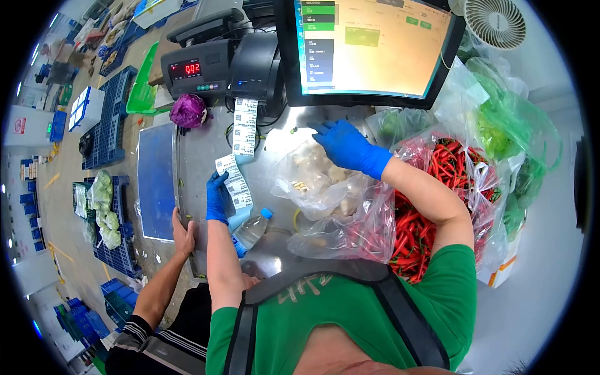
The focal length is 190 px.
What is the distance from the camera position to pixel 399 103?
0.443 m

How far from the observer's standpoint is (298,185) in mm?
426

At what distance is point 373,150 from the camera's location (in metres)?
0.326

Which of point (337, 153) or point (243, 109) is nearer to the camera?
point (337, 153)

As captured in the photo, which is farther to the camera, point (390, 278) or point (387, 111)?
point (387, 111)

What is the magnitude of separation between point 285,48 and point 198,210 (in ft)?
1.727

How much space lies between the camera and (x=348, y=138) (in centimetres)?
34.6

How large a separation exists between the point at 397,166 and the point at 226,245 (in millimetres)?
410

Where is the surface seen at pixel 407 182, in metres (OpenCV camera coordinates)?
(0.194, -0.006, 0.296)

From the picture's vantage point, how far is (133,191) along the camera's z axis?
4.623 feet

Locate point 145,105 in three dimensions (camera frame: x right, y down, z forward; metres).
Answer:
(-1.280, -0.679, 1.156)

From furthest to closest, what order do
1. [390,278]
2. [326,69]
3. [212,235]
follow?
1. [212,235]
2. [326,69]
3. [390,278]

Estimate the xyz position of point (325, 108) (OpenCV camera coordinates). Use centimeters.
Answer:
(8.5, -22.5, 52.9)

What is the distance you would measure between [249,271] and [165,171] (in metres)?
0.646

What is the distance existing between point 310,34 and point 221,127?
0.387m

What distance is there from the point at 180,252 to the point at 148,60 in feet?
5.674

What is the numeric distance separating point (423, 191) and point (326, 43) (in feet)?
1.091

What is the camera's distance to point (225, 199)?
529mm

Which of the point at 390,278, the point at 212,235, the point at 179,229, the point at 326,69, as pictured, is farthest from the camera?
the point at 179,229

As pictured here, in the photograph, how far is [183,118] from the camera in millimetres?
465

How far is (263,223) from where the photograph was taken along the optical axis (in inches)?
20.99

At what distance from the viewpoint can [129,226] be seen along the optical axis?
4.453 feet
